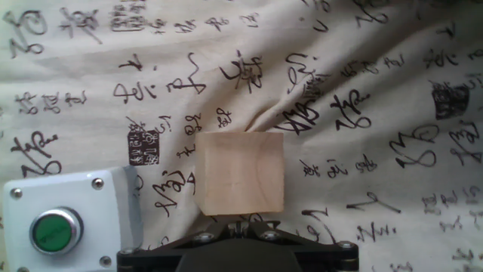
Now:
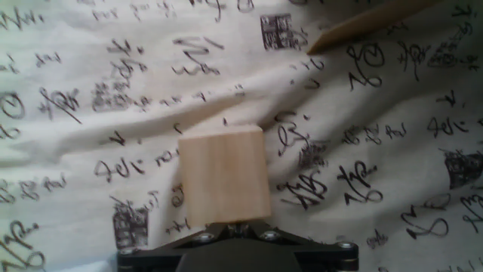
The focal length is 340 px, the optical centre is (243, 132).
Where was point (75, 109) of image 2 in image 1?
[94, 28]
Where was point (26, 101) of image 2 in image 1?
[47, 18]
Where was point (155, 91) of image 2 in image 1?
[170, 15]
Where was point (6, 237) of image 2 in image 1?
[27, 145]
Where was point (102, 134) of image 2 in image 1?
[119, 52]
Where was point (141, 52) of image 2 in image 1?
out of view
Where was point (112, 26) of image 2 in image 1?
out of view
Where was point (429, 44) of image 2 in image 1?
out of view
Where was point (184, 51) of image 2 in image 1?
out of view
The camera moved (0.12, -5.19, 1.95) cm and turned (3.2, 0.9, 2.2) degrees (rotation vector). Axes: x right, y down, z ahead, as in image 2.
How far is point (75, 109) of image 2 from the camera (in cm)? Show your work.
In image 1: (94, 28)
Lens distortion: small
With the camera's turn undone = (94, 28) rotated by (-3.2, -0.9, -2.2) degrees = (86, 54)
Shift in y = 54 - 109 = -55 px
Pixels from centre = 54 - 132 = -78 px
Depth = (focal length * move down - pixels from centre * move ahead) / shift = (340 * (-5.19) - (-78) * 1.95) / (-55) = (-1764.6 - (-152.1)) / (-55) = -1612.5 / (-55) = 29.3 cm
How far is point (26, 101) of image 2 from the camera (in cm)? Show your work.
In image 1: (47, 18)
Lens distortion: small
With the camera's turn undone = (47, 18) rotated by (-3.2, -0.9, -2.2) degrees = (39, 45)
Shift in y = 45 - 101 = -56 px
Pixels from centre = 45 - 132 = -87 px
Depth = (focal length * move down - pixels from centre * move ahead) / shift = (340 * (-5.19) - (-87) * 1.95) / (-56) = (-1764.6 - (-169.65)) / (-56) = -1594.95 / (-56) = 28.5 cm
